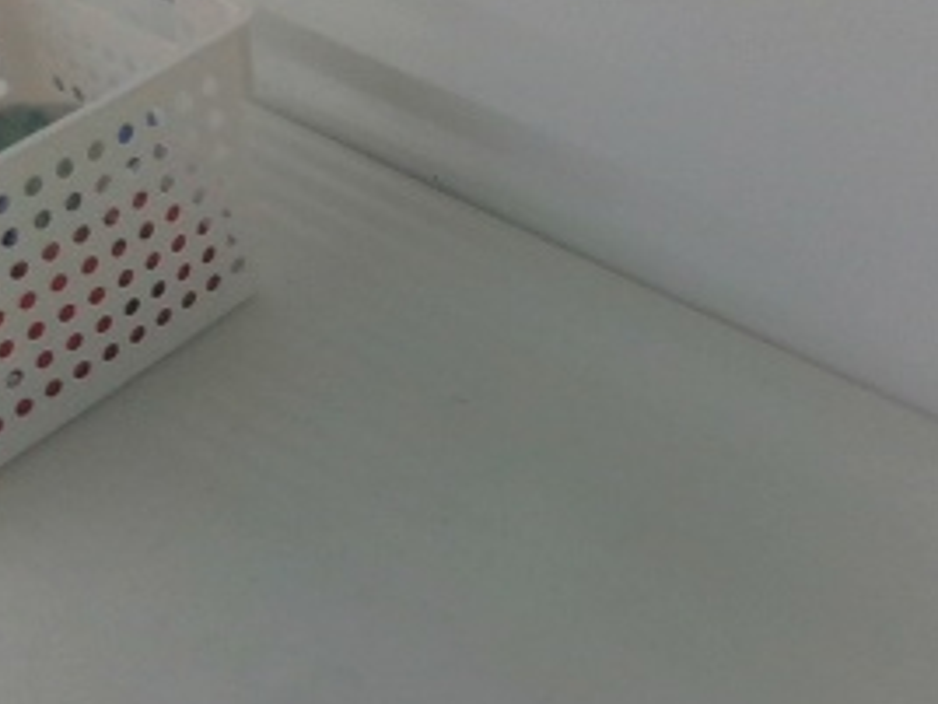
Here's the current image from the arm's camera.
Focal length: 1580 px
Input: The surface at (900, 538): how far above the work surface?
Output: 0.0 cm
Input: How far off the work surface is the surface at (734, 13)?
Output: 15.2 cm
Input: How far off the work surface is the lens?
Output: 47.3 cm
